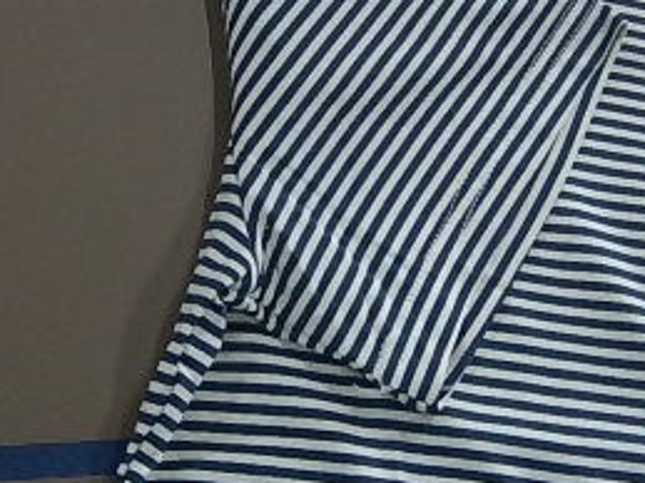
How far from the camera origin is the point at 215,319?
354 millimetres

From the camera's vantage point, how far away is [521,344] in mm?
376

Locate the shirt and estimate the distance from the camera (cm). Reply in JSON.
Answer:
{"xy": [643, 357], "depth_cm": 38.3}

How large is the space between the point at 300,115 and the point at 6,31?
0.099 metres

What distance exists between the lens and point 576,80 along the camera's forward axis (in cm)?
41.0

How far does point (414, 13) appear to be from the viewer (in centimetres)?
40.6

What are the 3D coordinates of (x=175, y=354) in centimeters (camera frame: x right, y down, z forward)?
(-4.4, 3.4, 34.8)

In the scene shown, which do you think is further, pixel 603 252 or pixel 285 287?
pixel 603 252

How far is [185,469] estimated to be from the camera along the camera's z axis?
0.340 meters

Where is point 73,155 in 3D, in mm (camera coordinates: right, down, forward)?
(-79, -27, 365)

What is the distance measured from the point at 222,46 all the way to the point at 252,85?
23mm

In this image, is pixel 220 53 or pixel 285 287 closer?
pixel 285 287

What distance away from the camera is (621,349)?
38.2 cm

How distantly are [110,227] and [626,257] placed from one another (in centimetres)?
17.3

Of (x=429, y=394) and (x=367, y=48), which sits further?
(x=367, y=48)

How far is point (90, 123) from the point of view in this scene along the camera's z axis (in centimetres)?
37.0

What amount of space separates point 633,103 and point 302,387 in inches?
6.42

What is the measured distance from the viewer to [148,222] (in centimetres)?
36.5
